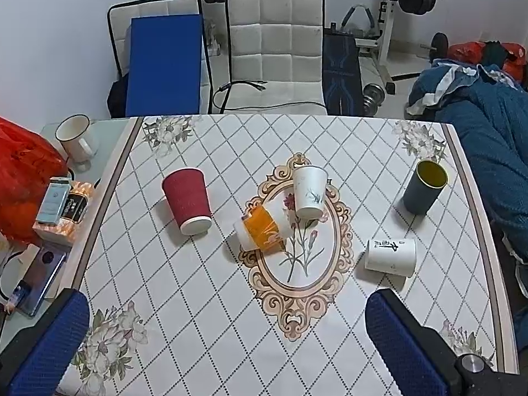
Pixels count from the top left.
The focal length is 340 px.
If the white mug at (77, 138) shifted slightly right in the frame, would the horizontal distance between the white mug at (77, 138) and the white cup at (309, 192) shrink?
yes
To reach the orange cup at (260, 229) starting at the white mug at (77, 138), which would be the wrong way to move in the image, left or right?
left
